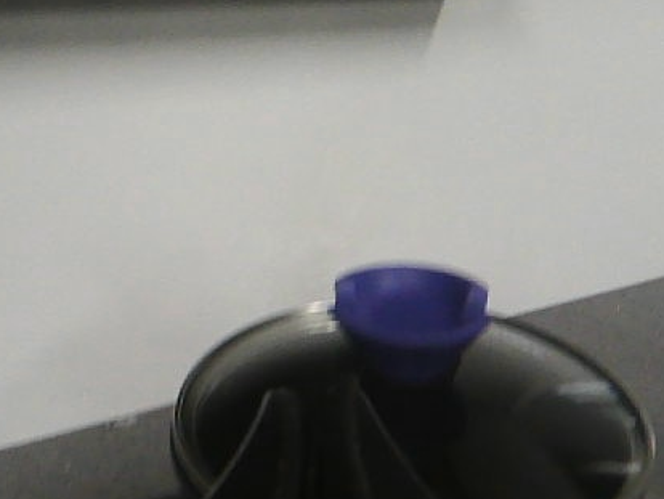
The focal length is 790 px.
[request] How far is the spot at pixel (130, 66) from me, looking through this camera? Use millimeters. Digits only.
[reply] 463
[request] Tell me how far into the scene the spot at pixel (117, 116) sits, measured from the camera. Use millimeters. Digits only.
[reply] 470
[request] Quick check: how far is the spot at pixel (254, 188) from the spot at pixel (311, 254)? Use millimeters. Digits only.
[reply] 74
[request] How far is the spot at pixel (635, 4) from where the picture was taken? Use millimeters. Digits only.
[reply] 656
